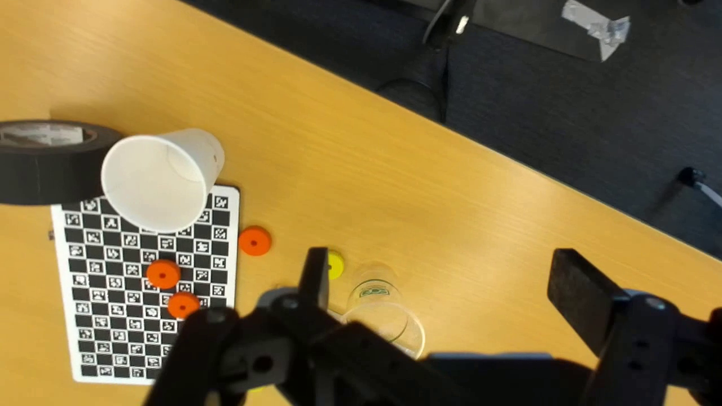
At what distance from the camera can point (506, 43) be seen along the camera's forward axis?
135.4 cm

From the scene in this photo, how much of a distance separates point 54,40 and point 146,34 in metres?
0.093

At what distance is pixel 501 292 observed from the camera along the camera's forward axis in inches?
20.85

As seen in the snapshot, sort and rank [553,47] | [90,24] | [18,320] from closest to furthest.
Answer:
[90,24] → [553,47] → [18,320]

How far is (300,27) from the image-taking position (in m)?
1.336

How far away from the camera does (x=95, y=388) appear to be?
22.77 inches

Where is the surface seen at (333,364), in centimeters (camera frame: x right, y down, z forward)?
(-0.6, 3.4, 8.8)

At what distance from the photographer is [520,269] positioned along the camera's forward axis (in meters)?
0.517

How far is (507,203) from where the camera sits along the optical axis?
0.484 meters

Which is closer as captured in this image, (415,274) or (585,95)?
(415,274)

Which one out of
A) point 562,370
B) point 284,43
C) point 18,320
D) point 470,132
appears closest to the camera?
point 562,370

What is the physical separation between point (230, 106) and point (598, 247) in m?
0.460

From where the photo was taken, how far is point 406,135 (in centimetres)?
45.3

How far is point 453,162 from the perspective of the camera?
46.5 centimetres

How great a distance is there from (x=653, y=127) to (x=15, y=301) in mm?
1783

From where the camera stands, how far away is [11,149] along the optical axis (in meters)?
0.341

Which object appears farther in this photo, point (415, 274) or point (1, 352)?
point (1, 352)

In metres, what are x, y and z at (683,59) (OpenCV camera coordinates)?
(1.067, -0.487, 1.375)

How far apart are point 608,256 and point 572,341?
5.13 inches

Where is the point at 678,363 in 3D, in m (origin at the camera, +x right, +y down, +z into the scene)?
(0.085, 0.043, 0.112)

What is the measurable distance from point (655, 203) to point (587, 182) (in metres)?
0.283

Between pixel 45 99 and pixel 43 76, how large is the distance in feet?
0.077

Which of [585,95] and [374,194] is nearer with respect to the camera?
[374,194]
